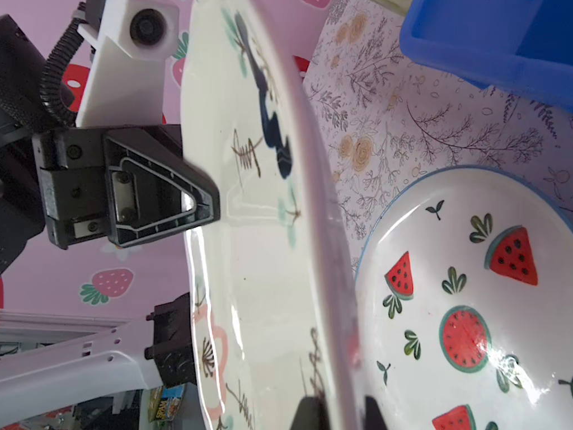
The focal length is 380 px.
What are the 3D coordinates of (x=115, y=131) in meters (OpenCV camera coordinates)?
(-0.096, -0.045, 0.233)

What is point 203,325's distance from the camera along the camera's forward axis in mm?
236

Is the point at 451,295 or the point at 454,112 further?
the point at 454,112

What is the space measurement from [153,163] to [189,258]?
0.063 meters

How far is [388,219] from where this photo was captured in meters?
0.310

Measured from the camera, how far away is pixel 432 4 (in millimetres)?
226

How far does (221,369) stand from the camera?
0.204 metres

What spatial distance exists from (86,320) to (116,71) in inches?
26.46

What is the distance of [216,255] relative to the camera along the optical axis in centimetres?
21.8

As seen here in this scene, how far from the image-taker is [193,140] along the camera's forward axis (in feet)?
0.701

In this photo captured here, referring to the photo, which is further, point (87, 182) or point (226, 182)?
point (87, 182)

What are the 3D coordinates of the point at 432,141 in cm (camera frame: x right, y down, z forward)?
(13.5, -6.3, 33.0)

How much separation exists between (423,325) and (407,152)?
6.35 inches

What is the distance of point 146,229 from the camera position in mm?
240

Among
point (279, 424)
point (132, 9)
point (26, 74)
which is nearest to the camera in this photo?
point (279, 424)

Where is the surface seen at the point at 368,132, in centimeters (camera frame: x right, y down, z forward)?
(9.7, -8.9, 42.5)

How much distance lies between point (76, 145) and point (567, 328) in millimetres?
283

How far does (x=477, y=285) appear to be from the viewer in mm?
236

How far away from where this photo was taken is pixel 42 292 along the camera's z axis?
739mm

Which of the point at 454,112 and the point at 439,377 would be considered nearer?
the point at 439,377

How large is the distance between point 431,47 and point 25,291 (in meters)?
0.772

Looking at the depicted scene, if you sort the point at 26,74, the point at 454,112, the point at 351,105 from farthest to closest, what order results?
1. the point at 351,105
2. the point at 454,112
3. the point at 26,74

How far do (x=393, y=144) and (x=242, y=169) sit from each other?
26.0cm
